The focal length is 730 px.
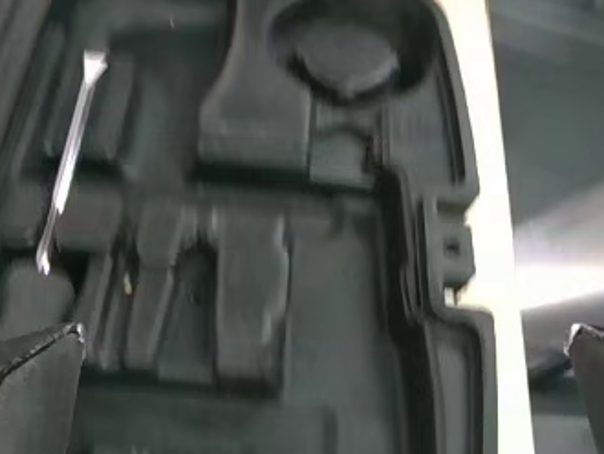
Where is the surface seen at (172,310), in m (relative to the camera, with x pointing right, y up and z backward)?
(-0.034, -0.022, -0.191)

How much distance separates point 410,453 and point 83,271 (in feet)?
0.330

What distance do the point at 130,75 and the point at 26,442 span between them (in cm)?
18.8

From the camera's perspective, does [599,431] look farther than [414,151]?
No

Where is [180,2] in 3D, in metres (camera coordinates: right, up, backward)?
(-0.045, 0.081, -0.272)

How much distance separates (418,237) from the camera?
0.676 ft

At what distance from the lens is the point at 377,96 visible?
0.252 m

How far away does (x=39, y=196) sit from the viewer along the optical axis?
0.671 ft

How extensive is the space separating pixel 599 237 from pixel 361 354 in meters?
0.289

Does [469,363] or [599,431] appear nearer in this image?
[599,431]

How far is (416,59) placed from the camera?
0.262m

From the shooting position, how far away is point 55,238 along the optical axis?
19.7 cm

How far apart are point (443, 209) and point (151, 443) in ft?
0.343

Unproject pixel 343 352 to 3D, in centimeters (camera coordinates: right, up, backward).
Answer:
(1.2, -3.5, -20.2)

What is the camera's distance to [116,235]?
0.651 feet

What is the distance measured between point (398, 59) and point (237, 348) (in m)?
0.131

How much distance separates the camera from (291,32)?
0.263 meters

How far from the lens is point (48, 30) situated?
0.242 m

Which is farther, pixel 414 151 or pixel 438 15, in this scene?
pixel 438 15

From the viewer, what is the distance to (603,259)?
434mm

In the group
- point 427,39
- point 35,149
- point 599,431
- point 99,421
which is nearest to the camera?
point 599,431

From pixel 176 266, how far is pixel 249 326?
28 mm

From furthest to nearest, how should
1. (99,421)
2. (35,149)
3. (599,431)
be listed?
(35,149), (99,421), (599,431)
